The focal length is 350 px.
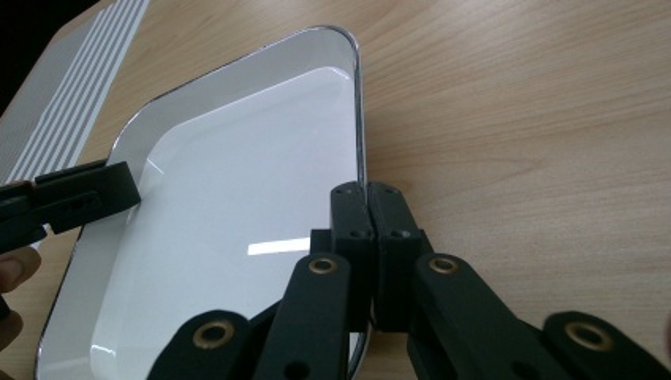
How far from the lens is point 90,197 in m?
0.16

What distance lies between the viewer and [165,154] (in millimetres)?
202

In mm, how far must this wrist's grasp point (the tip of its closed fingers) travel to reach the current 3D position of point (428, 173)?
49

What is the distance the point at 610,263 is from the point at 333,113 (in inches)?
4.55

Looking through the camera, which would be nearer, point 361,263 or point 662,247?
point 361,263

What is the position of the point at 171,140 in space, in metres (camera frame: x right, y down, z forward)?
(-0.097, -0.029, 0.204)

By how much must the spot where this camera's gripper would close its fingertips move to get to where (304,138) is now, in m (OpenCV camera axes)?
(-0.023, -0.030, 0.048)

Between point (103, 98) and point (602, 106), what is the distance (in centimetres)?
43.0

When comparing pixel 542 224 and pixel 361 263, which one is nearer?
pixel 361 263

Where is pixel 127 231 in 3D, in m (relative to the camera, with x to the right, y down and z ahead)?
(-0.113, 0.023, 0.187)

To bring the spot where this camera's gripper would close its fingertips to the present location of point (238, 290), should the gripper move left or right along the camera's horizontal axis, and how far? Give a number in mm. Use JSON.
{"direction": "left", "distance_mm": 47}

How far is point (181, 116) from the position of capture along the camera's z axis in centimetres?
20.2

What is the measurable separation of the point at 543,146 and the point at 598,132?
0.058ft

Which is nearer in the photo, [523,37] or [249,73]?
[523,37]

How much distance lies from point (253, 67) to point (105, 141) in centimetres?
22.4

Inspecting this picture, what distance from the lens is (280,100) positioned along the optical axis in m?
0.18

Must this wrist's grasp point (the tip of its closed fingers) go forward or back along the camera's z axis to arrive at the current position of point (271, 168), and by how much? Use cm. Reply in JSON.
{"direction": "forward", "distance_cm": 5.0}

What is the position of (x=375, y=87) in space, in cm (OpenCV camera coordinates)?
(2.2, -5.5, 18.5)

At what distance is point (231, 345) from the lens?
5.1cm

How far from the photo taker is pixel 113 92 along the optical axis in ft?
1.20

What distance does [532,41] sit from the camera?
0.15 m

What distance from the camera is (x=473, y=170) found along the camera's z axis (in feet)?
0.46

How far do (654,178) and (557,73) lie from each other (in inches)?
2.16

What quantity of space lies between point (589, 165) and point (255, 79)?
0.15 m

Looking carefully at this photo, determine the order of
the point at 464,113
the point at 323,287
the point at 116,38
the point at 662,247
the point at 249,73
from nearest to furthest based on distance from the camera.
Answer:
1. the point at 323,287
2. the point at 662,247
3. the point at 464,113
4. the point at 249,73
5. the point at 116,38

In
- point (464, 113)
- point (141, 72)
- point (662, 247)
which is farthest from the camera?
point (141, 72)

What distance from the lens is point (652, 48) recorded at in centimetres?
12.7
